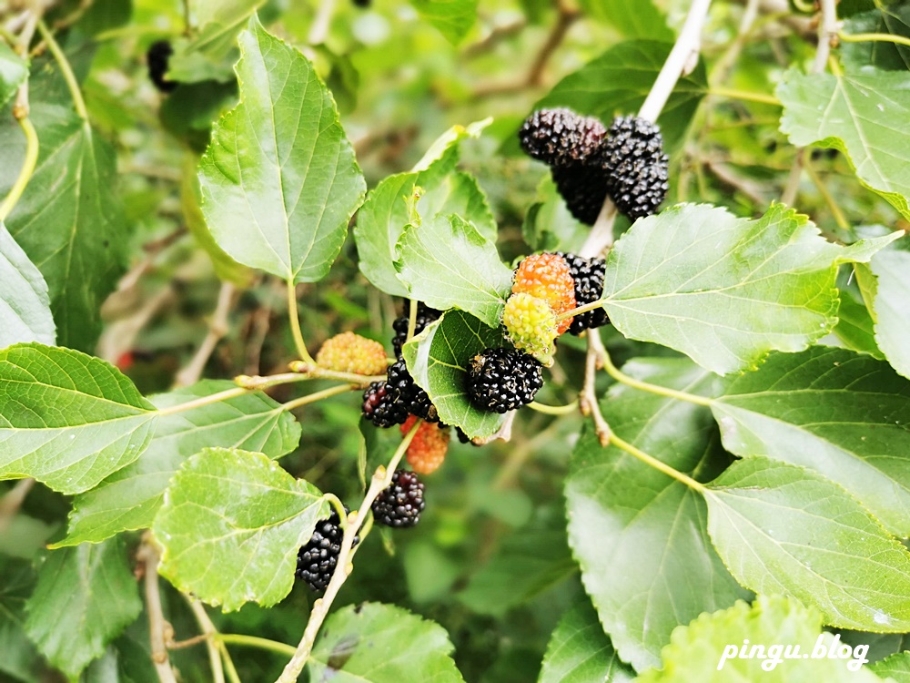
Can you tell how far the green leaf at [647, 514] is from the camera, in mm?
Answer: Approximately 215 millimeters.
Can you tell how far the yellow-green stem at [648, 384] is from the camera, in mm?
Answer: Approximately 223 millimeters.
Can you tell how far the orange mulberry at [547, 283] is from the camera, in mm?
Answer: Approximately 181 millimeters.
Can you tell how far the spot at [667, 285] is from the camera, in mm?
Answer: Approximately 185 millimeters.
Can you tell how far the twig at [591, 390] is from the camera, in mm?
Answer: Approximately 212 millimeters.
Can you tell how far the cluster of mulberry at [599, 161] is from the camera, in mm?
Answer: Approximately 215 millimeters.
